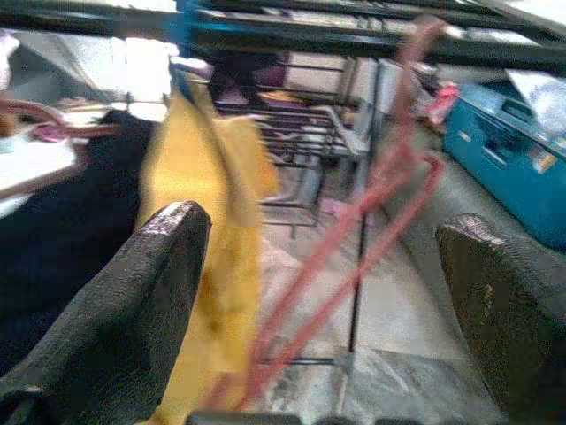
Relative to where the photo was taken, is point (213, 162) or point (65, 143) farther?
point (65, 143)

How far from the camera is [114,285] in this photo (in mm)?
63

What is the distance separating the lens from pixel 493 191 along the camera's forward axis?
86.1 cm

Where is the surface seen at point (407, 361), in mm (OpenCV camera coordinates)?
(341, 417, 984)

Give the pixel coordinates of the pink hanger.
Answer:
(380, 208)

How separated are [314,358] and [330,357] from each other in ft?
0.152

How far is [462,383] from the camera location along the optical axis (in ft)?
3.082

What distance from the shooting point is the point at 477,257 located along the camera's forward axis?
3.21 inches

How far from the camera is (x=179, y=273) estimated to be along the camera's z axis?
0.254 ft

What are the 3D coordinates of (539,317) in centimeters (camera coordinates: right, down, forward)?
(4.4, 1.9, 6.2)

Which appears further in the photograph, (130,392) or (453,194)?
(453,194)

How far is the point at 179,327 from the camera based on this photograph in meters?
0.081

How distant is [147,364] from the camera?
2.62 inches

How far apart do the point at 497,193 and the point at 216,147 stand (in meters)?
0.807

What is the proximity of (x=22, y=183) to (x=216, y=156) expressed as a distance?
16.6 centimetres

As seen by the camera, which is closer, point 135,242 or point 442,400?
point 135,242

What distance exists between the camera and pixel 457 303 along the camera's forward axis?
9.2cm
